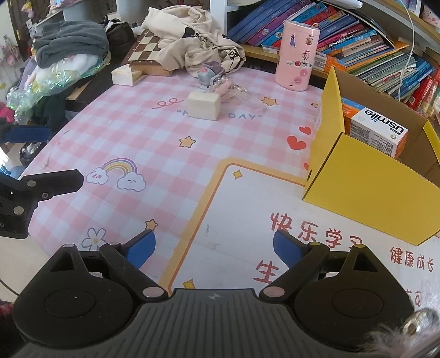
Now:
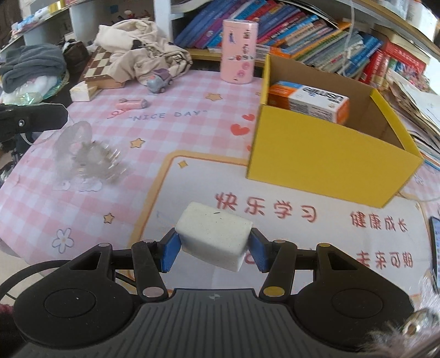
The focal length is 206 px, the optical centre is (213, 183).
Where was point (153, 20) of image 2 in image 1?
[207, 9]
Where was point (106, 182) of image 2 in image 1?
[150, 182]
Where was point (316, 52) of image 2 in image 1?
[371, 68]
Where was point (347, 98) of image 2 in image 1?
[406, 130]
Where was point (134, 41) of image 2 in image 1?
[186, 29]
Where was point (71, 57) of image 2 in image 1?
[114, 37]
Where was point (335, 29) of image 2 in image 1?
[391, 47]
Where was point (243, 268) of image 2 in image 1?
hidden
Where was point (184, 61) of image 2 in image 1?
[238, 57]
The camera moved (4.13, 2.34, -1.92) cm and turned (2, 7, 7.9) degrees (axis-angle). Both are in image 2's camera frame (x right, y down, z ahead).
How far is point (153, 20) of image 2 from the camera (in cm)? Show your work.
Match in image 1: (207, 9)
Lens distortion: too large to triangulate
Depth ≈ 47.1 cm
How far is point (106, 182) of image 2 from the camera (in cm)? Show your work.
Match in image 1: (150, 182)
Lens distortion: too large to triangulate
Depth ≈ 27.7 cm
